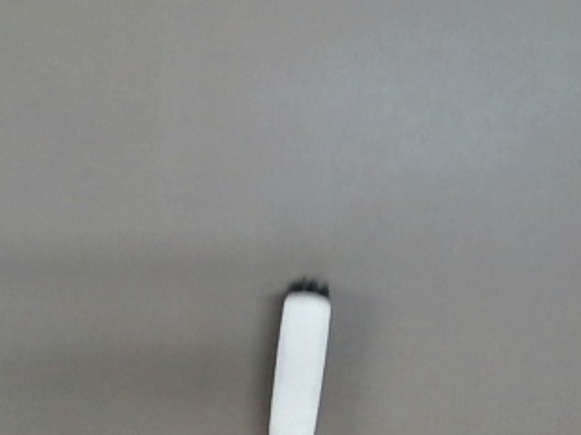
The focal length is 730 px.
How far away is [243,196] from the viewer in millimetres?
625

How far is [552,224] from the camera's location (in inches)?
24.37

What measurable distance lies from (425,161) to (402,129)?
3.3 cm

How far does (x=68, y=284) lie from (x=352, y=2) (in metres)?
0.343

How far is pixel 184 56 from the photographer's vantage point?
0.621 metres

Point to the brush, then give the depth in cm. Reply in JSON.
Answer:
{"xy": [297, 389], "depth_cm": 58.7}

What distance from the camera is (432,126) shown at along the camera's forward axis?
0.618m

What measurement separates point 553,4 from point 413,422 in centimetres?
37.2

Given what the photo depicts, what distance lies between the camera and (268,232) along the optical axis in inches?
24.66

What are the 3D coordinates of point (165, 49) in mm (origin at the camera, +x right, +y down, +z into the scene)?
(-106, -140, 621)

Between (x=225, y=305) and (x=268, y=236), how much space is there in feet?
0.236

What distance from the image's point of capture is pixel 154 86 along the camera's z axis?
623 mm

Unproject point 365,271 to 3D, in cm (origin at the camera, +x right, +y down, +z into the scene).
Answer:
(6.4, 4.8, 62.6)

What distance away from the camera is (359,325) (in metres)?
0.629

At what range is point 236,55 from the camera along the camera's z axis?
0.619 metres
